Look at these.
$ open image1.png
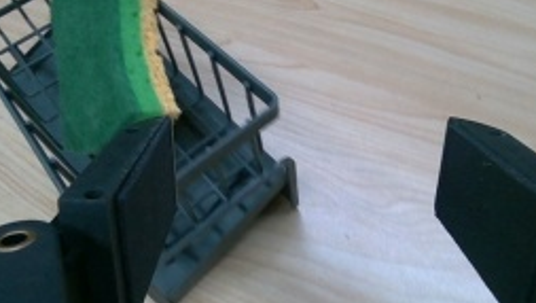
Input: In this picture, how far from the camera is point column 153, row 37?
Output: 8.9 in.
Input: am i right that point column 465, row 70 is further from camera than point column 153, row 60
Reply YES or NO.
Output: YES.
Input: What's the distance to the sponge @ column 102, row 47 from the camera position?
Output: 8.3 in.
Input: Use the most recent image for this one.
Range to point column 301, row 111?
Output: 12.4 in.
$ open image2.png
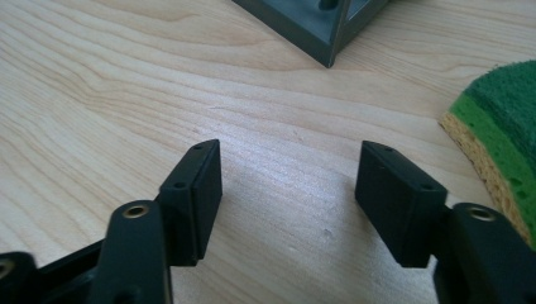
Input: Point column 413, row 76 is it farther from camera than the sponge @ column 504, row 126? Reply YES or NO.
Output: YES.
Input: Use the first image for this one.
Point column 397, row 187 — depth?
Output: 10.8 in.
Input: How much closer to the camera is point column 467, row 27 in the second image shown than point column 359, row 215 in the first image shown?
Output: 4.5 in.
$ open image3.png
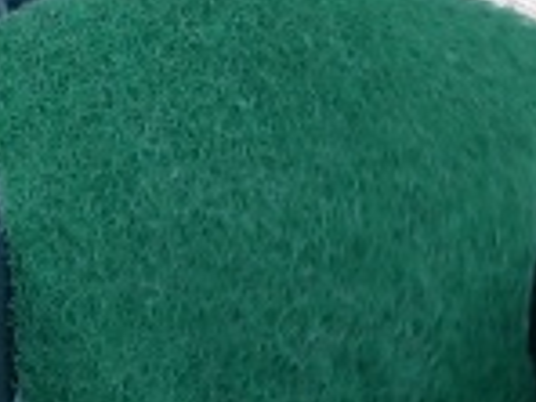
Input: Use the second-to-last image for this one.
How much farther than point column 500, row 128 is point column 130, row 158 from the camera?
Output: 0.9 in.
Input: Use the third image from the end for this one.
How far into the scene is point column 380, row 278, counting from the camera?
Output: 9.8 in.
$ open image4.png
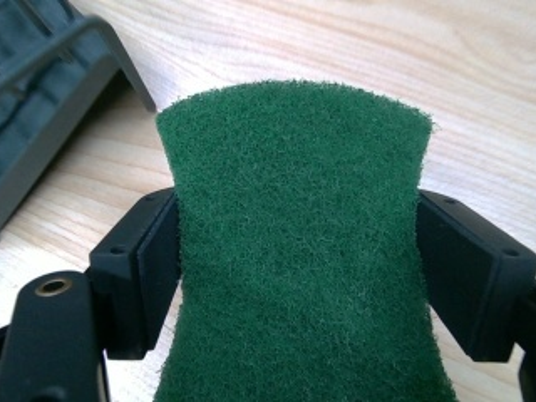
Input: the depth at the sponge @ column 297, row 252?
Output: 3.2 in.
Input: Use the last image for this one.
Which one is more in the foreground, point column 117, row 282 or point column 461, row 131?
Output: Point column 117, row 282.
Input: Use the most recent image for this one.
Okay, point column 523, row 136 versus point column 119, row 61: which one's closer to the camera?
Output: Point column 119, row 61.
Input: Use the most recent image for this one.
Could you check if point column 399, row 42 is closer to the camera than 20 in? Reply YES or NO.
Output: YES.
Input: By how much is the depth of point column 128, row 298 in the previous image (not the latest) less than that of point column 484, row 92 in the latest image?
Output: 3.5 in.
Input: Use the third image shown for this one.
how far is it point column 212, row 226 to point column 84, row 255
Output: 0.5 in.
